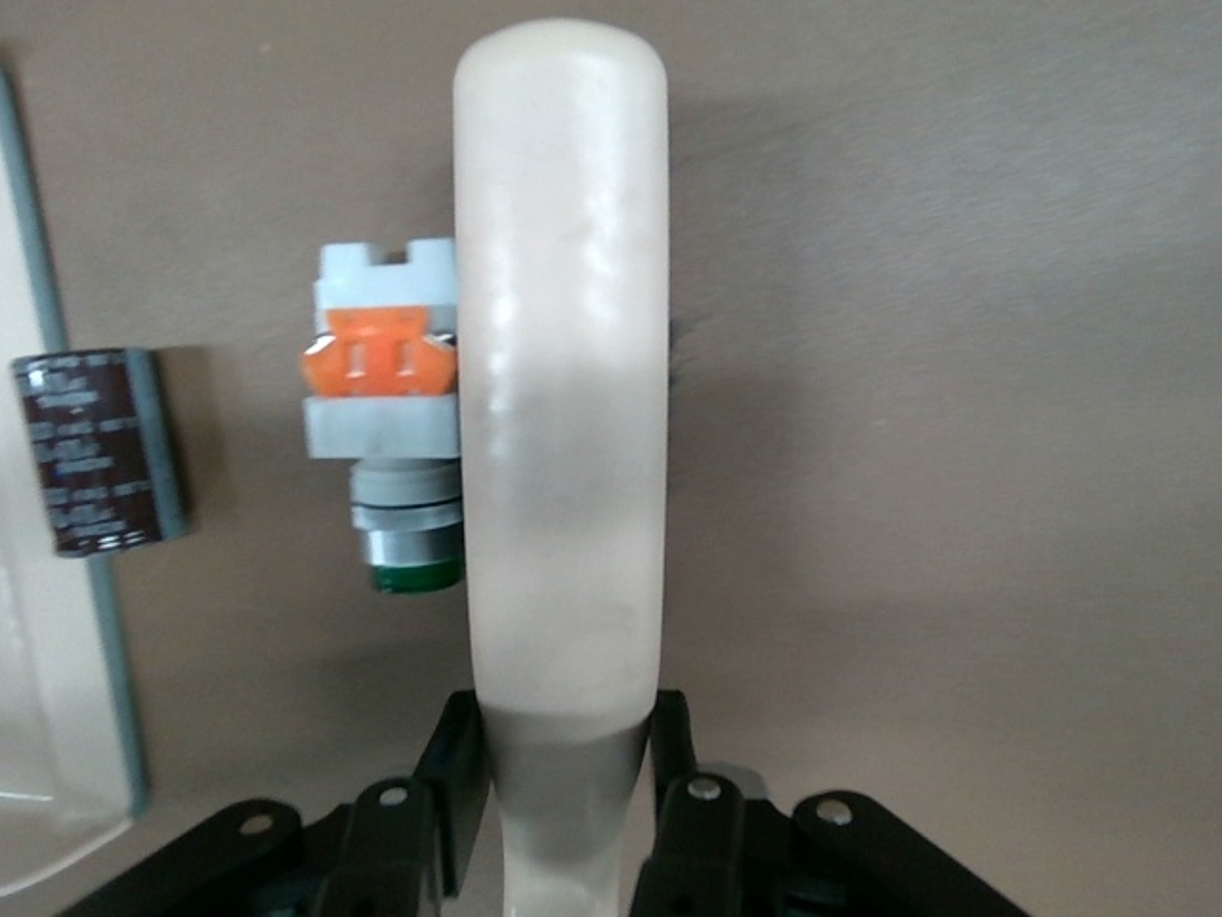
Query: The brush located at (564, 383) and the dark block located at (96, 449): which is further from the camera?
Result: It would be the dark block.
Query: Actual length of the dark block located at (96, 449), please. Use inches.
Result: I'd guess 2.0 inches.
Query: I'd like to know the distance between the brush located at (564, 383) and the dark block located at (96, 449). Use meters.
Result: ~0.138 meters
